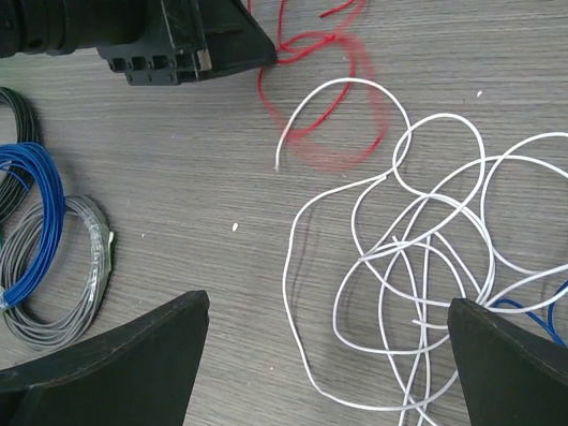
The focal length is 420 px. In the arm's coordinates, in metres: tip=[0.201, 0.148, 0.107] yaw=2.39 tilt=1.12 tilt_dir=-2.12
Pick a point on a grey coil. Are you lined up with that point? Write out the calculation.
Grey coil: at (40, 335)
Where the gripper would land if lowered vertically: (391, 322)
Error right in the image ≈ -0.273 m
Error up in the image ≈ -0.008 m
Image right, in the arm's axes = (cos(yaw), sin(yaw)) = (cos(2.39), sin(2.39)) = (-0.731, 0.683)
Image up, in the arm's axes = (-sin(yaw), cos(yaw)) = (-0.683, -0.731)
Move = error right · image right + error up · image up = -0.273 · (-0.731, 0.683) + (-0.008) · (-0.683, -0.731) = (0.205, -0.181) m
New position = tip + move = (0.201, 0.148) + (0.205, -0.181) = (0.406, -0.033) m
Distance to move = √(0.205² + (-0.181)²) = 0.273 m
Lined up (within 0.02 m)? 0.273 ≥ 0.02, so no
